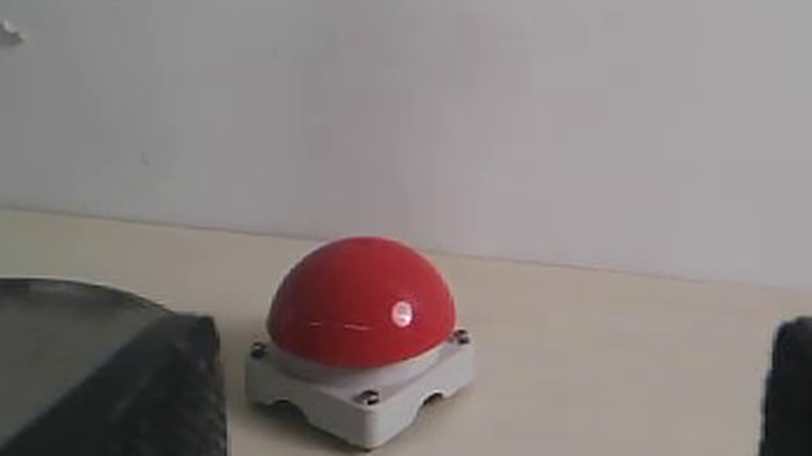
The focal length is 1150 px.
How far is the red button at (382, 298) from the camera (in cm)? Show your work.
Actual span ≈ 8.5 cm
Edge pixels: (268, 318), (448, 288)
Span in pixels = √((448 − 268)² + (318 − 288)²) = 182 px
Distance from the camera = focal length × actual span / span in pixels = 1150 × 8.5 / 182 = 53.7 cm
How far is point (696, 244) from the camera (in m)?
0.696
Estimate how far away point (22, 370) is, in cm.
57.9
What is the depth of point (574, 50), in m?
0.674
